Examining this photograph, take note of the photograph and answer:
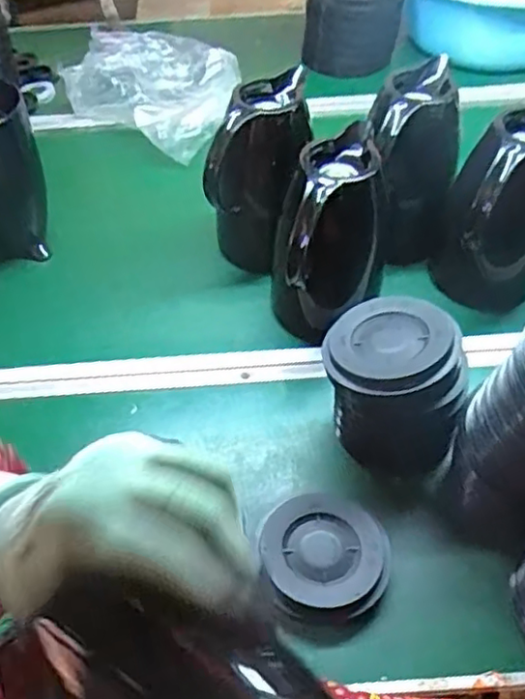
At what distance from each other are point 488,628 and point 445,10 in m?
1.013

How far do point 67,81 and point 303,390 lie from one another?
672 mm

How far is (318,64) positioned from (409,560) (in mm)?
968

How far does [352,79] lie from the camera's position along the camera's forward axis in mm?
1218

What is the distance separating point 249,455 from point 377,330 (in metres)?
0.180

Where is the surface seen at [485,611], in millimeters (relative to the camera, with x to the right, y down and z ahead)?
(204, 240, 574)

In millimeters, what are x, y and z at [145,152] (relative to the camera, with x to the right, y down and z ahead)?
(-185, -306, 1038)

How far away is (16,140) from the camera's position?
2.612 ft

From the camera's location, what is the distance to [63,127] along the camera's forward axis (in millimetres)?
1073

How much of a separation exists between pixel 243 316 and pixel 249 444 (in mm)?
196

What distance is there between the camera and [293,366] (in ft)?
2.395

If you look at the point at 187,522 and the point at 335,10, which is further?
the point at 335,10

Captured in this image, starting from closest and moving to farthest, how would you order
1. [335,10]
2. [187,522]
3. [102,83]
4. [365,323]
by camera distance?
1. [187,522]
2. [365,323]
3. [102,83]
4. [335,10]

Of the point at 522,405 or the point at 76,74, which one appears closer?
the point at 522,405

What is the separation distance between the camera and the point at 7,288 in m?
0.875

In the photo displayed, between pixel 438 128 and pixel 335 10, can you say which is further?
pixel 335 10

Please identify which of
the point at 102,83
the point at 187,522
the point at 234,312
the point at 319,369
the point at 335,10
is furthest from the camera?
the point at 335,10

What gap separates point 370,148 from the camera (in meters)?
0.669

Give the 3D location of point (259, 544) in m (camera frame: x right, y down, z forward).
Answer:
(-0.003, 0.177, 0.567)

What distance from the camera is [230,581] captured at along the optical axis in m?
0.229

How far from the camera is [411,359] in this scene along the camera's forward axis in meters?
0.574

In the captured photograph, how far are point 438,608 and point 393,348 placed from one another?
23.9cm

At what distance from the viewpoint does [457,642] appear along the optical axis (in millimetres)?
561
